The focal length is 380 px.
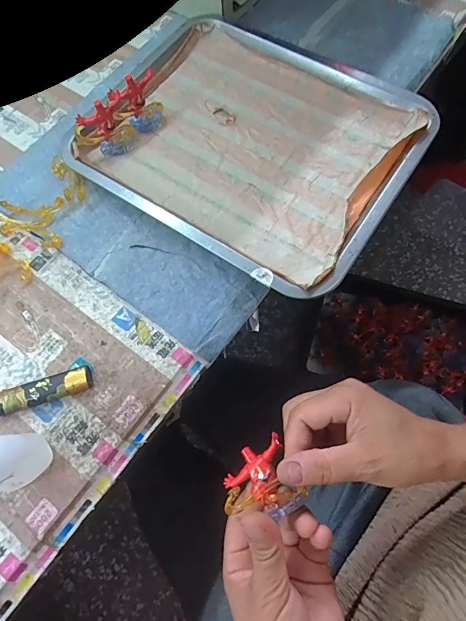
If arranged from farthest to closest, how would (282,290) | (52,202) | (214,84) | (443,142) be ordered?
(443,142) → (214,84) → (52,202) → (282,290)

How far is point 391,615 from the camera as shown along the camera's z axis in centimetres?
28.7

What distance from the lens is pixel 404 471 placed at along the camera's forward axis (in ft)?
0.796

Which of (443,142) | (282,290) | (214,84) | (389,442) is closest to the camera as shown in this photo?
(389,442)

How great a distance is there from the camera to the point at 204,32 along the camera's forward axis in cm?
44.9

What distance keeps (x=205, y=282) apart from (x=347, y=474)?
19.1 centimetres

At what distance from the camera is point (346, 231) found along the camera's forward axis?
1.110 feet

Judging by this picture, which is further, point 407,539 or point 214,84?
point 214,84

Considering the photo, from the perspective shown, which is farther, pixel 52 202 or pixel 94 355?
pixel 52 202

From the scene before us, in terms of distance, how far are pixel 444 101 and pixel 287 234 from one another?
0.888 metres

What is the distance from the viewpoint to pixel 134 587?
2.832 feet

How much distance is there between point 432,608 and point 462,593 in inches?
0.90

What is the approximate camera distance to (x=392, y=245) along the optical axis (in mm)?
1135

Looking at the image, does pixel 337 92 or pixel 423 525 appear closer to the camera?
pixel 423 525

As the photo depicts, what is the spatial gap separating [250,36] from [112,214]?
261mm

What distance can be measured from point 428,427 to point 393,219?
1.033m

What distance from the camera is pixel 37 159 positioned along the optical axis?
1.328ft

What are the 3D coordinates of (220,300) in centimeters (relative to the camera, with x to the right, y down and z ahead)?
(-1.1, -0.9, 33.7)

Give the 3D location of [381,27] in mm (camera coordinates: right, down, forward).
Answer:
(178, -339, 460)

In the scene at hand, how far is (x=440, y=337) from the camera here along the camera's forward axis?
3.133ft

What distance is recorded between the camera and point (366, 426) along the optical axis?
254 mm

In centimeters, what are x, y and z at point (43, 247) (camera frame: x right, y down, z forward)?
(-18.0, -6.0, 36.4)

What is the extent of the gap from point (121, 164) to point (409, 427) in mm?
352
